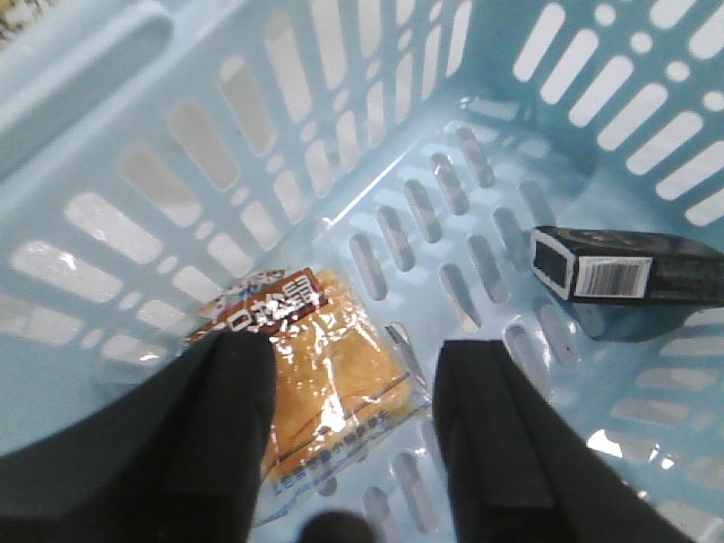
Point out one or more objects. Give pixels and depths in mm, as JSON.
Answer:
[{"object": "bread", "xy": [356, 424], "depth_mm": 238}]

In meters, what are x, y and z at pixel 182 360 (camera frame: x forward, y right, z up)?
(0.101, -0.033, -0.021)

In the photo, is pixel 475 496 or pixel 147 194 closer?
pixel 475 496

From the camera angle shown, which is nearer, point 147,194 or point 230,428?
point 230,428

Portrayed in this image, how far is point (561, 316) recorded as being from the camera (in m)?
0.292

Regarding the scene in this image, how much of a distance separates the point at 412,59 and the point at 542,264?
118mm

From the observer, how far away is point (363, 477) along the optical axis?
274 mm

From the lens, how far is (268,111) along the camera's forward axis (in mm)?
196

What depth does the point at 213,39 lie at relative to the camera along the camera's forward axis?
0.501ft

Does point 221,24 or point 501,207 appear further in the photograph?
point 501,207

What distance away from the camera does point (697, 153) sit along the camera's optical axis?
0.252m

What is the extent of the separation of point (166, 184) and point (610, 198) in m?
0.237

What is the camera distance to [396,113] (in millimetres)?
284

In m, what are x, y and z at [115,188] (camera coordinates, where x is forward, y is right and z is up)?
(0.164, -0.073, 0.017)

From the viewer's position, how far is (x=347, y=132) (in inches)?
10.10

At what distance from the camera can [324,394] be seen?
24.0 centimetres

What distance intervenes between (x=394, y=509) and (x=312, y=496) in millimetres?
40

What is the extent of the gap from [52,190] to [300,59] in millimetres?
88
